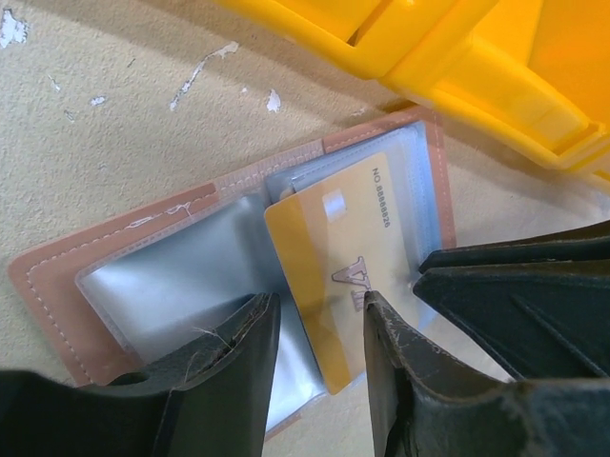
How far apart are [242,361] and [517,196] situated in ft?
0.641

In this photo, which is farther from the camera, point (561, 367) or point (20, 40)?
point (561, 367)

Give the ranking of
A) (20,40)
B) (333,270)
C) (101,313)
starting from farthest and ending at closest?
1. (333,270)
2. (101,313)
3. (20,40)

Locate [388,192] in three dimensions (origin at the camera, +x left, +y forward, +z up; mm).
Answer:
(-35, 168, 15)

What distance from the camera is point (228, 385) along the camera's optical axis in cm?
8.1

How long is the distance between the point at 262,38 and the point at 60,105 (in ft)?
0.207

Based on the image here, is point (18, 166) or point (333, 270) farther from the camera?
point (333, 270)

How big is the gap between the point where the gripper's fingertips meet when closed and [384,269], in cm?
4.0

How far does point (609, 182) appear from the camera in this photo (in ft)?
0.684

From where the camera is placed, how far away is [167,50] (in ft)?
0.406

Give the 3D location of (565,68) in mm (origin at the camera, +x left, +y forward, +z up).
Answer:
(-122, 181, 76)

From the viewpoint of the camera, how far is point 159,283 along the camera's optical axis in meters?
0.134

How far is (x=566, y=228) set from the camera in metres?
0.260

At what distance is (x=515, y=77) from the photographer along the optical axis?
13.8 centimetres

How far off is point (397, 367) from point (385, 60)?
8.8cm

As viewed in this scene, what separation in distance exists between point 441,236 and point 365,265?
0.167 ft

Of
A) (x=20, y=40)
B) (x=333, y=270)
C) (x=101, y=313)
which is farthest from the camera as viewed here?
(x=333, y=270)

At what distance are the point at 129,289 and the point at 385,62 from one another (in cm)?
10.4

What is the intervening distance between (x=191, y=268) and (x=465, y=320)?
10.4 centimetres

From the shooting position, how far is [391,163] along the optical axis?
0.167 metres

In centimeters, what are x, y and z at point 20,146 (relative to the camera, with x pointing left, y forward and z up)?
(7.3, 11.1, 2.1)

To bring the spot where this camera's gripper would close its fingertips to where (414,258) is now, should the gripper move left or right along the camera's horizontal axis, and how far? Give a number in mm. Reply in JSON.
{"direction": "right", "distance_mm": 44}

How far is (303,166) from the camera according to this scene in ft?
0.489

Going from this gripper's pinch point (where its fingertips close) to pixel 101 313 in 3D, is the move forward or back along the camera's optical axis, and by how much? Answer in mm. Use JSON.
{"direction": "back", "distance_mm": 20}

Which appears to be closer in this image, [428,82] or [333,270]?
[428,82]

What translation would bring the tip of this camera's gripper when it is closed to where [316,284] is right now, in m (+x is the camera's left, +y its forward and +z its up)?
(0.001, 0.009, 0.005)

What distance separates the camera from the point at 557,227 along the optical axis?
254 mm
